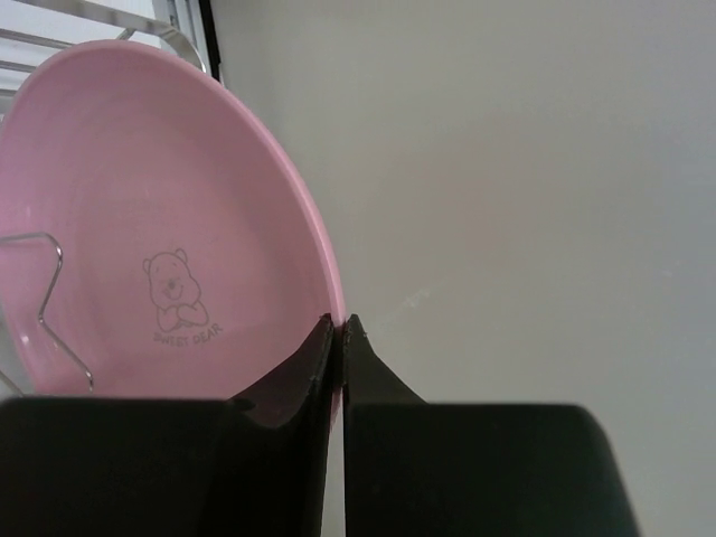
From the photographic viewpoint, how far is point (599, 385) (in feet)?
1.029

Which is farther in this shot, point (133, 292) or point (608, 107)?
point (608, 107)

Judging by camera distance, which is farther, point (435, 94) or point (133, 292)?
point (435, 94)

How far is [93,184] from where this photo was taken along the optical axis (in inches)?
7.53

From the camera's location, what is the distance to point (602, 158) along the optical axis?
0.915ft

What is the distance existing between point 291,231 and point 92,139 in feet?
0.325

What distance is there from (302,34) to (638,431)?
0.409 metres

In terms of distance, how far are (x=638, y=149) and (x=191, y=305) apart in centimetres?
27.3

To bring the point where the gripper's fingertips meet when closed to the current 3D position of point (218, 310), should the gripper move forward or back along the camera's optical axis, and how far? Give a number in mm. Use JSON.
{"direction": "forward", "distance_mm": 32}

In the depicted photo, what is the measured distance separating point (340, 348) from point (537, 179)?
0.810 ft

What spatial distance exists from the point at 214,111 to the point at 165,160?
40 mm

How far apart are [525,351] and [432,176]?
15.4 cm

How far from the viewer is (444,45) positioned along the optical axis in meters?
0.315

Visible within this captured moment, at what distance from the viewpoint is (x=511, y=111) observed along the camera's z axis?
301mm

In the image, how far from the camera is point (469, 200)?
13.06 inches

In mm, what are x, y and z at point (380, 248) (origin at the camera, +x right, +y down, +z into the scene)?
(20, -23, 383)

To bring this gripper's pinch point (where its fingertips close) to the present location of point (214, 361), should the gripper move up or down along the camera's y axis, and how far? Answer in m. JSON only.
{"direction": "down", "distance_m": 0.020}

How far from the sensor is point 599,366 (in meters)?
0.311

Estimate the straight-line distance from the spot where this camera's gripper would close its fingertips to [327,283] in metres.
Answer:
0.016

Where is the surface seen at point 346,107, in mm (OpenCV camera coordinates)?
(-10, -142, 370)

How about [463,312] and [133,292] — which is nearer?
[133,292]

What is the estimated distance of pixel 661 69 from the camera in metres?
0.253

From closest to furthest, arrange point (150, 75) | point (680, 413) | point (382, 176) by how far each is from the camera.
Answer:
point (150, 75) < point (680, 413) < point (382, 176)

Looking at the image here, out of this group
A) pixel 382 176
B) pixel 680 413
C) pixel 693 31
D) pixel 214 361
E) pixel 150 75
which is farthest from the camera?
pixel 382 176

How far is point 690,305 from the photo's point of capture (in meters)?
0.273

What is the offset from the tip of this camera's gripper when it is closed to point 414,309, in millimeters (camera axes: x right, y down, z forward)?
(55, 13, 229)

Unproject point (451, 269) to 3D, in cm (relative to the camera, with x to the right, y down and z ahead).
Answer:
(7.5, -0.5, 35.3)
